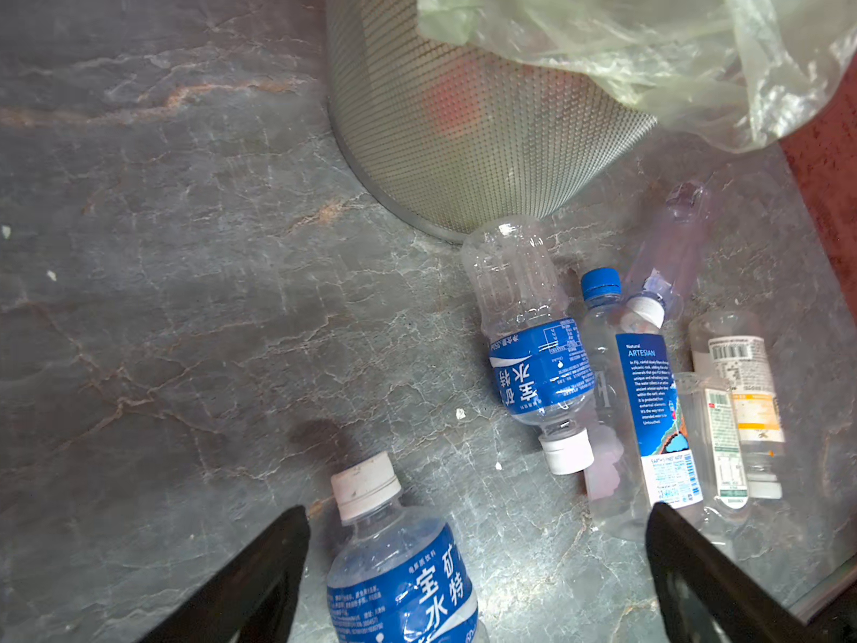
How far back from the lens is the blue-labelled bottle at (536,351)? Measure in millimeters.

about 224 millimeters

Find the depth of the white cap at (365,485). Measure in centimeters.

about 17.6 centimeters

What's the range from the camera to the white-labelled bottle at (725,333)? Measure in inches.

about 12.9 inches

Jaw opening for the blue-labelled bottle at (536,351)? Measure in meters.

about 0.060 meters

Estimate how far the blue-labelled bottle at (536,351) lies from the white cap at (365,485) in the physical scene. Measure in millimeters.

about 118 millimeters

